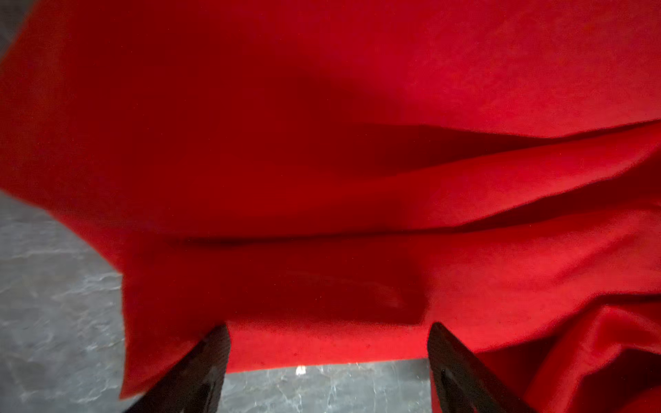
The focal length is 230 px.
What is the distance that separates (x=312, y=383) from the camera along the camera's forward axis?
0.159m

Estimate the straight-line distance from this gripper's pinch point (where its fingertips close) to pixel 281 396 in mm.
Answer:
98

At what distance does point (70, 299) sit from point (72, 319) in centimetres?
1.1

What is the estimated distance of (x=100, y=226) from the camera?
0.110 meters

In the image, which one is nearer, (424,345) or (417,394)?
(424,345)

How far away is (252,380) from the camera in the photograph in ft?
0.489

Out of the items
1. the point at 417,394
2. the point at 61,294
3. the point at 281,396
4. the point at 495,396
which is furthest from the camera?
the point at 417,394

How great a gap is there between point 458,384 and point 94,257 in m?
0.167

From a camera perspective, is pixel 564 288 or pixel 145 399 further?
pixel 564 288

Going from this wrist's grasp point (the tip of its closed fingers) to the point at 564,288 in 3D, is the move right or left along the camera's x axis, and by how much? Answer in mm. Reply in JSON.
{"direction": "right", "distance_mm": 126}

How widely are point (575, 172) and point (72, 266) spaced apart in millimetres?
241

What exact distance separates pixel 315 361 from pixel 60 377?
0.137m

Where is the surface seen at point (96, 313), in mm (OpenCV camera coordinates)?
(-122, 53, 122)

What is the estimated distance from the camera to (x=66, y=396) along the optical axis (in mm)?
127

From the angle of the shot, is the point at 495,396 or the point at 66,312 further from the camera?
the point at 66,312

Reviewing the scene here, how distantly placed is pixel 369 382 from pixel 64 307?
0.187 m

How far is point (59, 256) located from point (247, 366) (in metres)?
0.106

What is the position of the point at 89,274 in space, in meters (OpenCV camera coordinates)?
(-0.121, 0.033, 0.118)

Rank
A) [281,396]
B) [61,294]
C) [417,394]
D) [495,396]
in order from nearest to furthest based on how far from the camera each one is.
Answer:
[495,396] → [61,294] → [281,396] → [417,394]

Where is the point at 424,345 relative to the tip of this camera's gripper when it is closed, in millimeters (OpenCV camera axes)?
(58, 27, 44)

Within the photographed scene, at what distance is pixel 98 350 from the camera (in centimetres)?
12.6

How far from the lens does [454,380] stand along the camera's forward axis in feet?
0.249

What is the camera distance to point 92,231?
4.34 inches

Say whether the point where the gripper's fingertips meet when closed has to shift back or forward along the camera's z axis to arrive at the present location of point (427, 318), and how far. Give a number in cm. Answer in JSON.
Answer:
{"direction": "forward", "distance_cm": 3.5}

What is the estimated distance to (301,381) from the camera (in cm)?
15.7

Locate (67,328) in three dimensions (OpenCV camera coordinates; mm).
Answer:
(-136, 60, 120)

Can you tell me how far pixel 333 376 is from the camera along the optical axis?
0.528 ft
